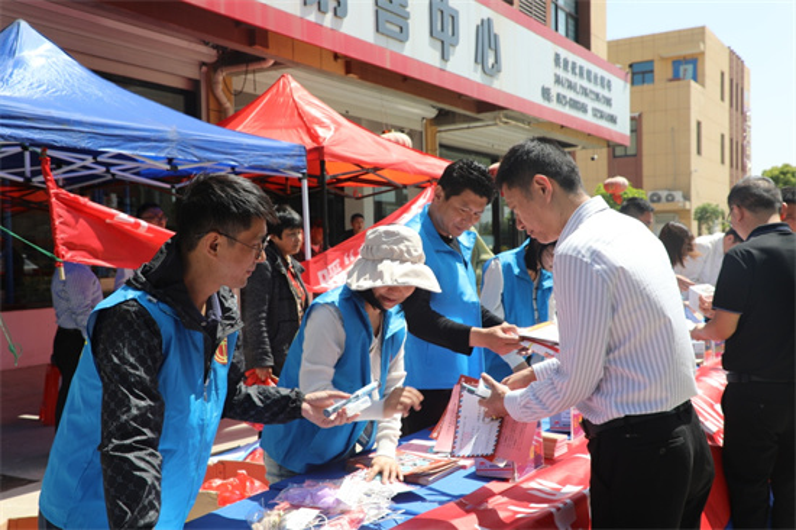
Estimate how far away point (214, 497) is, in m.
2.771
